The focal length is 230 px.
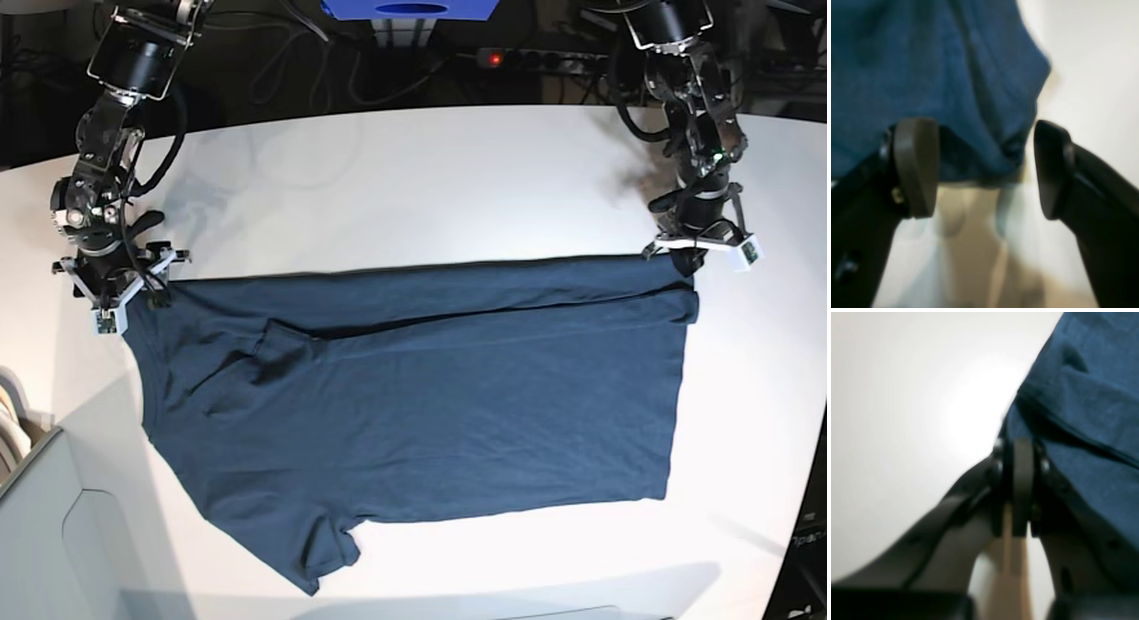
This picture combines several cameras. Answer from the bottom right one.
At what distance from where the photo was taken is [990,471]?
3.73 inches

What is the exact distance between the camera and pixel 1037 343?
143mm

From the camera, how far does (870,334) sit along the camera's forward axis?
130mm

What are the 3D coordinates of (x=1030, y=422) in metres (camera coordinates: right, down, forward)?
(0.026, -0.024, 0.128)

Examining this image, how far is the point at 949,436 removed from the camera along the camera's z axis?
121 millimetres

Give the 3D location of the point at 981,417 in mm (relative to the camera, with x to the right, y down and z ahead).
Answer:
(-1, -26, 126)

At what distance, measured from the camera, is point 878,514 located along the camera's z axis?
10.8cm

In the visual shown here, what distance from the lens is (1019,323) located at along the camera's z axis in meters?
0.145

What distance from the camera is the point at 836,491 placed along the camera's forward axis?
10.9 cm

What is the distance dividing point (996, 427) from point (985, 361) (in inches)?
1.62

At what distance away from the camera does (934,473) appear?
0.378 ft

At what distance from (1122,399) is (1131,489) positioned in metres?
0.056

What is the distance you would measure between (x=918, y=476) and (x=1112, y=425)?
0.373 ft

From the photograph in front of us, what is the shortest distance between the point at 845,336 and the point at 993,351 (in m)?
0.077

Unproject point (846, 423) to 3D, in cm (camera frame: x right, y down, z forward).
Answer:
(-6.4, -2.0, 11.7)

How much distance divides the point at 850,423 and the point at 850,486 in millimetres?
30

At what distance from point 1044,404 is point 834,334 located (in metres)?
0.114

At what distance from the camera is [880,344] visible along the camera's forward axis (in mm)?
129
